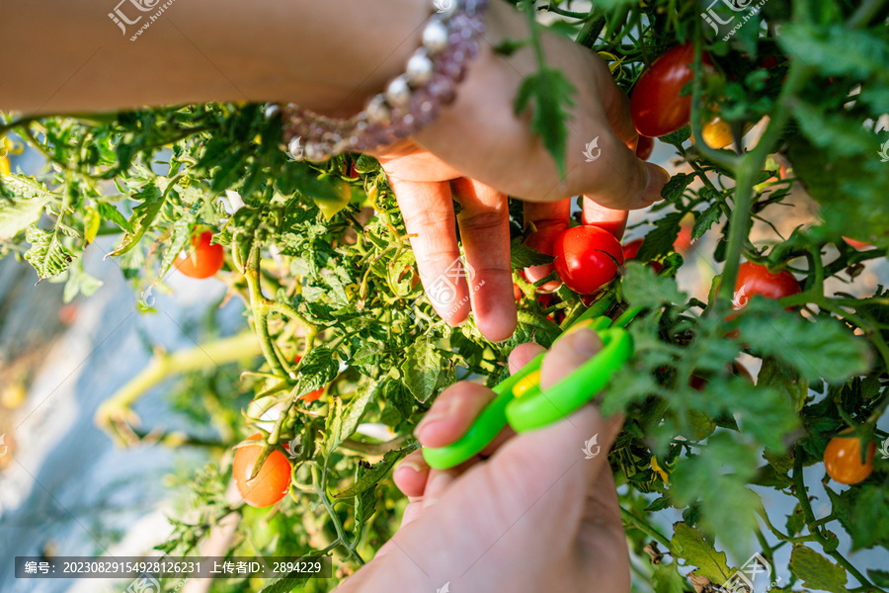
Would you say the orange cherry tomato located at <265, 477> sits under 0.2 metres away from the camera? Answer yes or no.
No.
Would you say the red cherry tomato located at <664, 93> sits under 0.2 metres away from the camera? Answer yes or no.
No.
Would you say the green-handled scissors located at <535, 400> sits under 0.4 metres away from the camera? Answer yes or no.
Yes.
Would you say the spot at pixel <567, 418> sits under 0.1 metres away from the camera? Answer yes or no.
No.
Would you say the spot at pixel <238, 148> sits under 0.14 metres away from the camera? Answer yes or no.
No.
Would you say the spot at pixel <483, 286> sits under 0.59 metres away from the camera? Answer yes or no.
Yes.
